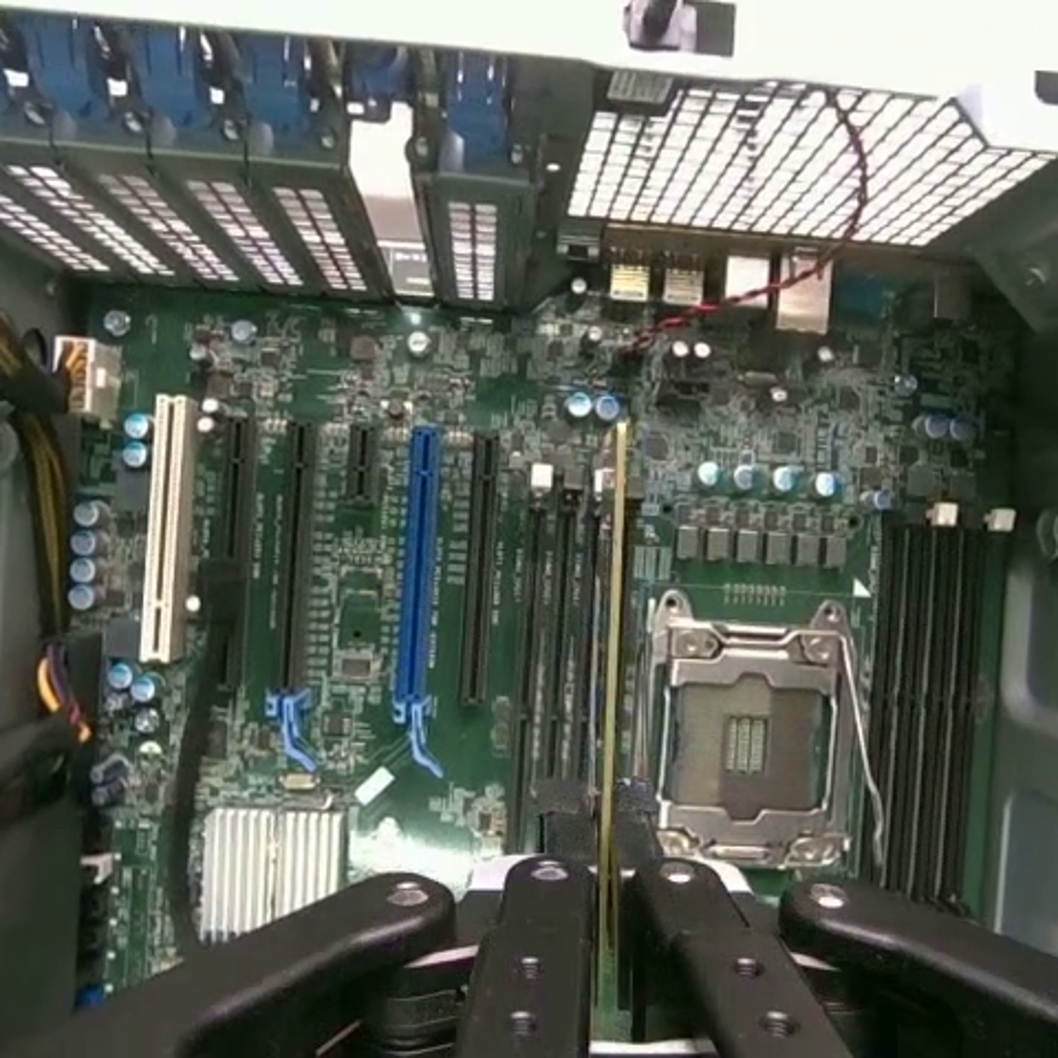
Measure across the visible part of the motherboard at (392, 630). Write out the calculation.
Physical size ≈ 27.2 cm
Endpoints: (103, 637), (901, 618)
Size in pixels = √((901 − 103)² + (637 − 618)²) = 798 px
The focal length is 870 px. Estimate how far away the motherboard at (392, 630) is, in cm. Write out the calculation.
Depth = focal length × physical size / size in pixels = 870 × 27.2 / 798 = 29.7 cm
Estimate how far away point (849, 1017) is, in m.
0.096
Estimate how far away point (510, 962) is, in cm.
8.6
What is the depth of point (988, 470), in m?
0.309
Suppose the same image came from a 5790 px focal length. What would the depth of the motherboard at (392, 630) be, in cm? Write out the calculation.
Depth = focal length × physical size / size in pixels = 5790 × 27.2 / 798 = 197.4 cm
